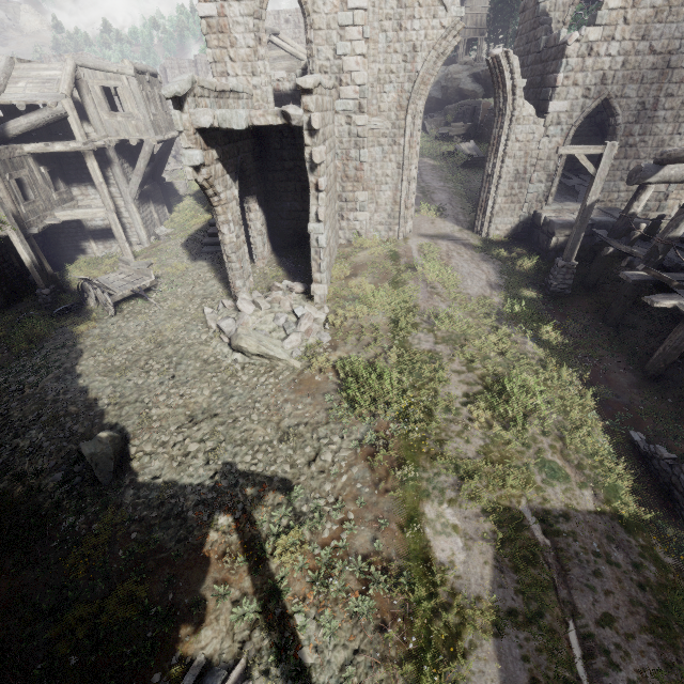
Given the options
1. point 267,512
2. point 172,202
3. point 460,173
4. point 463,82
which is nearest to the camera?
point 267,512

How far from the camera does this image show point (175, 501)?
7.26 metres

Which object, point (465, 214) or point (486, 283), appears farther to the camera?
point (465, 214)

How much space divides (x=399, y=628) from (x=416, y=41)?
17.2m

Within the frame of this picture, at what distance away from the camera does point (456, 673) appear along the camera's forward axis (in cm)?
497

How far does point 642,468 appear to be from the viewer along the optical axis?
7.23 m

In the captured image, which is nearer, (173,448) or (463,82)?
(173,448)

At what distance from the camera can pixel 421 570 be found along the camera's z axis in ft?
19.9

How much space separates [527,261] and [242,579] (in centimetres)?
1426

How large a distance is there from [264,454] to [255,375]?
269 cm

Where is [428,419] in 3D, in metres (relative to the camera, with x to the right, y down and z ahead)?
(2.08, 1.87, 8.26)

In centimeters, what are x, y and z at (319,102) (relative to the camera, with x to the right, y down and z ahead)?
(-68, -710, 1012)

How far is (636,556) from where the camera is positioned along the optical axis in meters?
6.05

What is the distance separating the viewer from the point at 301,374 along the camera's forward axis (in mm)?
9961

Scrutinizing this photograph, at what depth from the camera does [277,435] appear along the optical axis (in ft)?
27.6

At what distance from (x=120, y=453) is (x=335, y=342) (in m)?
6.35

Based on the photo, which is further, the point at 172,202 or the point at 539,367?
the point at 172,202

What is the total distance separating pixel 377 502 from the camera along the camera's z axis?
7.05 m

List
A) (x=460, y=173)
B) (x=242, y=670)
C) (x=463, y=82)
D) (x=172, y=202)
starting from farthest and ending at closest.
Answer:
(x=463, y=82) > (x=172, y=202) > (x=460, y=173) > (x=242, y=670)

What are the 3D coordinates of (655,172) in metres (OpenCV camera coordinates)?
(9.15, -4.94, 9.98)

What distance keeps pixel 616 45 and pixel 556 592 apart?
17239 mm

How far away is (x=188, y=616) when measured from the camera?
5.74 metres

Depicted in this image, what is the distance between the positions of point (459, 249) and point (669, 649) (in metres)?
13.4
